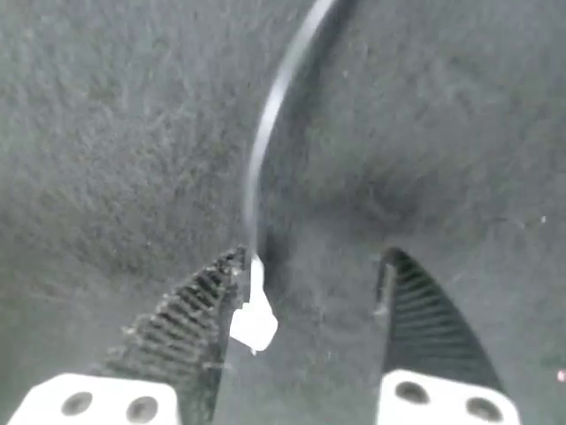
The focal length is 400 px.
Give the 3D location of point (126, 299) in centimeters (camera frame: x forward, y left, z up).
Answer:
(16.9, 6.3, -3.9)

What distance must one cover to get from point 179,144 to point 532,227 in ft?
0.407

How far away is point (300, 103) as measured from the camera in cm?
12.2

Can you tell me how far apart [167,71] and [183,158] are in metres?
0.028

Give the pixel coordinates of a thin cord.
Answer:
[270,124]

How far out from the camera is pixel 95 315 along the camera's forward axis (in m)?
0.175

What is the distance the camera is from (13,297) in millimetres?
172

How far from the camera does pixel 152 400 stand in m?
0.074

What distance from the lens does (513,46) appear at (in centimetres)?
11.1

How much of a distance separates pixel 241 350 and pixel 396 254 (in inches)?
3.73

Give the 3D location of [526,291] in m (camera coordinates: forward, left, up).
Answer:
(0.154, -0.095, -0.032)

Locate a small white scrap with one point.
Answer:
(254,323)

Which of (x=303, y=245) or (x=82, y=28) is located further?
(x=303, y=245)

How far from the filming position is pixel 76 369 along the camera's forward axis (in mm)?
195

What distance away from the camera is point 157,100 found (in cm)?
12.4

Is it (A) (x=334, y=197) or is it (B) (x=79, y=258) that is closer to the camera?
(A) (x=334, y=197)

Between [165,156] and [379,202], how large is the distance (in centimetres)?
7.4

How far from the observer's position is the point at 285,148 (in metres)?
0.130
